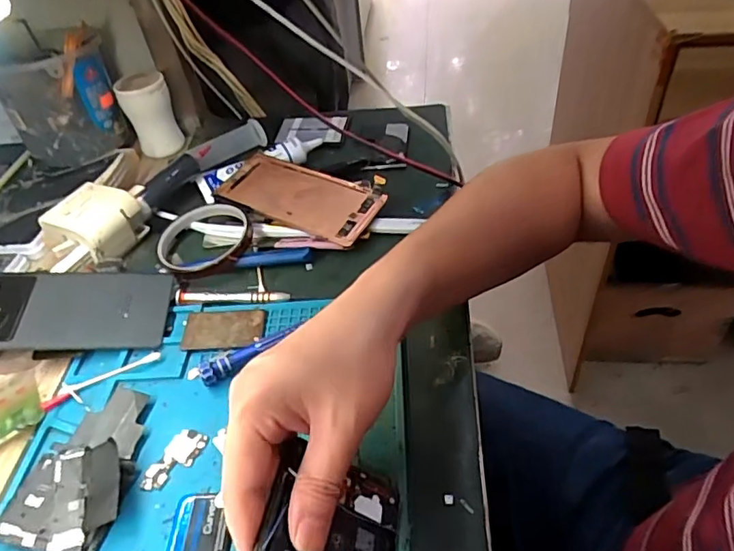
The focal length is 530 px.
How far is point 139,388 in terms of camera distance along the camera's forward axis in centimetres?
37.9

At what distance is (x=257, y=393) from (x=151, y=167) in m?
0.46

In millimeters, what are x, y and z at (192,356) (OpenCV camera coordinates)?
(-129, 60, 393)

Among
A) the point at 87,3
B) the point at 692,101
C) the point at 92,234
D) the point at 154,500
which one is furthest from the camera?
the point at 692,101

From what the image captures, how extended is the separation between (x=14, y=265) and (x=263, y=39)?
419mm

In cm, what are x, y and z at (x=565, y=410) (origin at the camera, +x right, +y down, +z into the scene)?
(22.6, 15.4, 61.0)

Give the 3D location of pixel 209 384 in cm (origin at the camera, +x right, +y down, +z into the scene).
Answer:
(-11.0, 7.6, 37.1)

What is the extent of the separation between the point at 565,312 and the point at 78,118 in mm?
940

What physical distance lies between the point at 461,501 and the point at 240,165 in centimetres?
38.2

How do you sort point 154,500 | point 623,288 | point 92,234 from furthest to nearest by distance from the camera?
point 623,288
point 92,234
point 154,500

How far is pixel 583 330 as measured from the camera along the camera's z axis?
44.41 inches

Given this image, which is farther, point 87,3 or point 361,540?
point 87,3

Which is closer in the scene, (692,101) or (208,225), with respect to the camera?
(208,225)

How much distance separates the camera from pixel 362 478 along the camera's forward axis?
0.29 meters

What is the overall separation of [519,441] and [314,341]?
0.40m

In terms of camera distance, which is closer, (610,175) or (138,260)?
(610,175)

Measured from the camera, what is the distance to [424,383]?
357 millimetres

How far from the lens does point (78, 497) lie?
317 millimetres

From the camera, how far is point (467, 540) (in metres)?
0.29

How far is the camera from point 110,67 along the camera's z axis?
22.83 inches

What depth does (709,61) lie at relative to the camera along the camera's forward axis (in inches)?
26.34

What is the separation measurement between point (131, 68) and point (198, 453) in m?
0.53

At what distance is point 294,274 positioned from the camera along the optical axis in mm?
452
